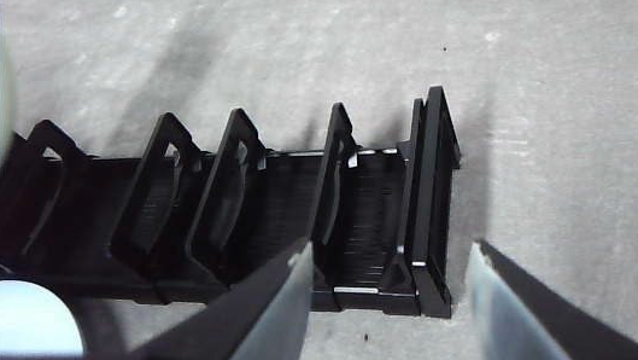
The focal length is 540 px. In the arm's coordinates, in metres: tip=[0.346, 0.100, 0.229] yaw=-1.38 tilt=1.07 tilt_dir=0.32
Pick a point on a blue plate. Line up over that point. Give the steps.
Blue plate: at (34, 318)
Going straight down, the gripper lands: below the image
Gap right in the image ~ -0.304 m
Gap up in the image ~ 0.091 m
Image right, in the arm's axes = (cos(yaw), sin(yaw)) = (cos(-1.38), sin(-1.38)) = (0.190, -0.982)
Image up, in the arm's axes = (-sin(yaw), cos(yaw)) = (0.982, 0.190)
Move = gap right * image right + gap up * image up = -0.304 * (0.190, -0.982) + 0.091 * (0.982, 0.190) = (0.032, 0.316) m
New position = tip + move = (0.346, 0.100) + (0.032, 0.316) = (0.378, 0.416) m
Distance to move = sqrt(0.032**2 + 0.316**2) = 0.318 m
Lined up to begin with (within 0.02 m)? 0.318 >= 0.02, so no
